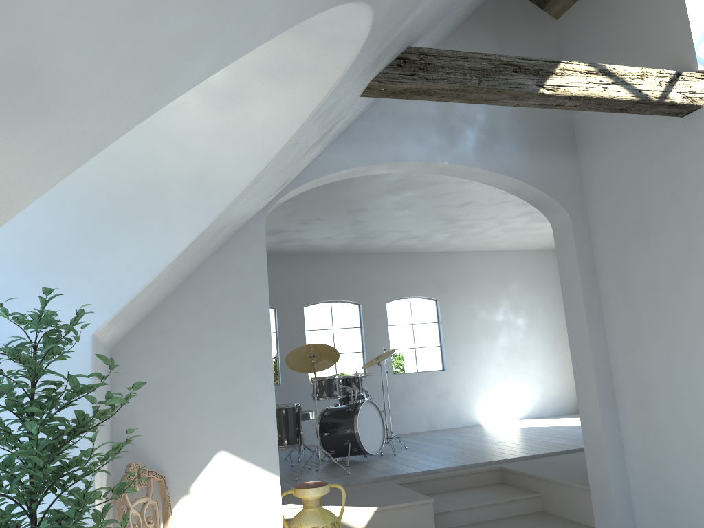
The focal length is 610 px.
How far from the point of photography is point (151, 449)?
3783 mm

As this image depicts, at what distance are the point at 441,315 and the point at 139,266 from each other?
26.0 feet

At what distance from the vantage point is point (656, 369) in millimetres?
4478

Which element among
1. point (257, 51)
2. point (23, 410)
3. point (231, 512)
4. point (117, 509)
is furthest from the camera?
point (231, 512)

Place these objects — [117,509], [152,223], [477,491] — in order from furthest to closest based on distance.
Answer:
1. [477,491]
2. [117,509]
3. [152,223]

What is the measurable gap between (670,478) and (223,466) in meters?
3.16

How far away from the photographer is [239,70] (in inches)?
92.0

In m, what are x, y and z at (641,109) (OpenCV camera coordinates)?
(1.92, -1.02, 4.04)

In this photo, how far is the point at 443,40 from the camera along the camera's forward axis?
16.3 feet

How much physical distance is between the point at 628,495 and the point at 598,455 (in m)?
0.36

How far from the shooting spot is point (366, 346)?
384 inches

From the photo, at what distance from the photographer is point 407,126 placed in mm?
4775

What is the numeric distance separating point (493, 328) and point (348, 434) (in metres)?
4.41

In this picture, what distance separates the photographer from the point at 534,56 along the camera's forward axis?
209 inches

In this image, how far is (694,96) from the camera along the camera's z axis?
13.2 feet

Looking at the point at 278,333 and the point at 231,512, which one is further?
the point at 278,333

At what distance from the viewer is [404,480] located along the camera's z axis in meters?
5.93

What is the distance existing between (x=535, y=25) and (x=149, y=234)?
4.13m

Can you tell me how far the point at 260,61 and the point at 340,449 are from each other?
18.4 ft

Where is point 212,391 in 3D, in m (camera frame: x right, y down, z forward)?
(-0.91, 0.83, 3.96)

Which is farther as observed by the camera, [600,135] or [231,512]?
[600,135]

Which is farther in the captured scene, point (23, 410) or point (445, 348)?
point (445, 348)

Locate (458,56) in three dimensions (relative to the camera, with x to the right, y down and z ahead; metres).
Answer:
(0.62, -1.20, 3.52)
